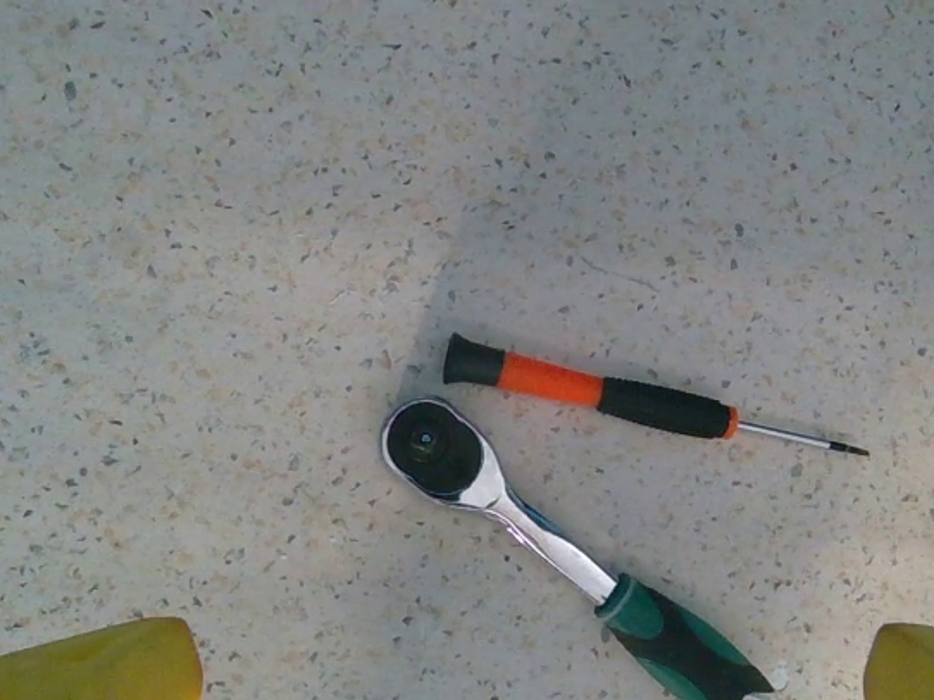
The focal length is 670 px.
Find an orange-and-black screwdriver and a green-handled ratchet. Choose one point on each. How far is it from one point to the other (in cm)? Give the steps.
Orange-and-black screwdriver: pixel (679, 412), depth ≈ 21.2 cm
Green-handled ratchet: pixel (435, 449), depth ≈ 19.5 cm
Gap in the image plane ≈ 7.6 cm
Depth gap = 21.2 - 19.5 = 1.7 cm
Total distance = √(gap in the image plane² + depth gap²) = √(7.6² + 1.7²) = 7.8 cm
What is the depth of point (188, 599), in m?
0.20
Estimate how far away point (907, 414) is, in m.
0.23
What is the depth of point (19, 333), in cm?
19.4
